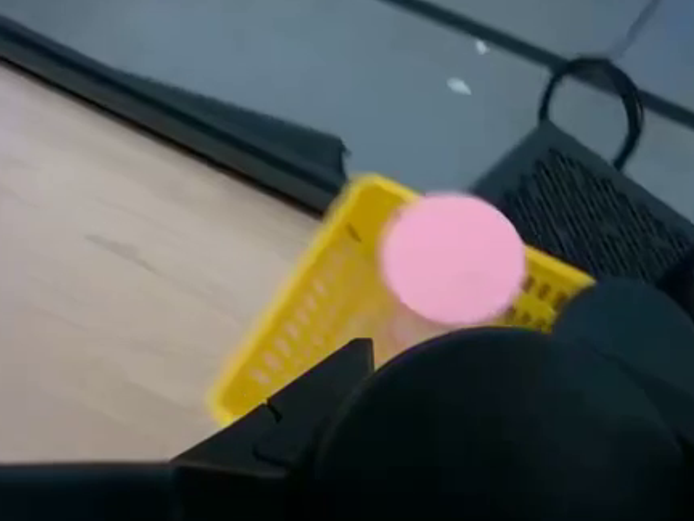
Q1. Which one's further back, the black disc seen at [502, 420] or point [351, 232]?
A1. Point [351, 232] is further away.

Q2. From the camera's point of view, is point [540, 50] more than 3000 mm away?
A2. no

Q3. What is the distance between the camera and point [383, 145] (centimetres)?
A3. Close to 123.5 cm.

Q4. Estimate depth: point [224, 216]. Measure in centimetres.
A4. Approximately 27.8 cm.

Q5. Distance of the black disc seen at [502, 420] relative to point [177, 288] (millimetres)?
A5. Just about 225 mm.

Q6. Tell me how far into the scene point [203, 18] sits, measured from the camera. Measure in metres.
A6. Around 1.437 m.

